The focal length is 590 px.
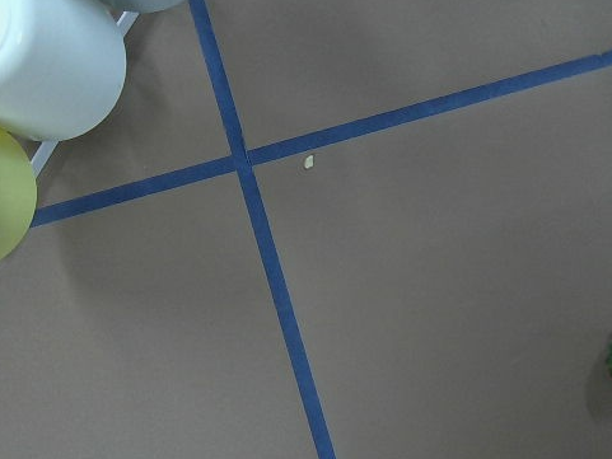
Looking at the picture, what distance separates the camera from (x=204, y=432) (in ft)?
1.173

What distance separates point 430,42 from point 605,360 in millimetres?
225

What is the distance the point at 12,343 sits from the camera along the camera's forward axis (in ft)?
1.175

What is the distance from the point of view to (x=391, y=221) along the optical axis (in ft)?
1.181

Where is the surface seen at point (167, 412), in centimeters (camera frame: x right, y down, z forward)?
(-8.2, 10.9, 35.8)

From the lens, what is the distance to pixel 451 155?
361 mm

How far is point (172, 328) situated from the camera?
359mm

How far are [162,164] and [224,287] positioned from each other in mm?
83

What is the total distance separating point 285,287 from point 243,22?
0.164 metres

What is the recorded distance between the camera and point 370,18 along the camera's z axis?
362 millimetres

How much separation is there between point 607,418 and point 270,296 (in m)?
0.221

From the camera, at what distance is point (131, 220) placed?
0.360 metres

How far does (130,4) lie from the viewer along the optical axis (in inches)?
11.03

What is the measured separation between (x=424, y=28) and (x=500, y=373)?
8.58 inches

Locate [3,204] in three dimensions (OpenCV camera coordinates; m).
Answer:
(-0.128, -0.011, 0.258)

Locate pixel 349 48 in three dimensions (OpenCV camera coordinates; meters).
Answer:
(0.027, -0.111, 0.362)

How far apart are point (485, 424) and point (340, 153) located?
188 millimetres

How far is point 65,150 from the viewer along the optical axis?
0.360 metres
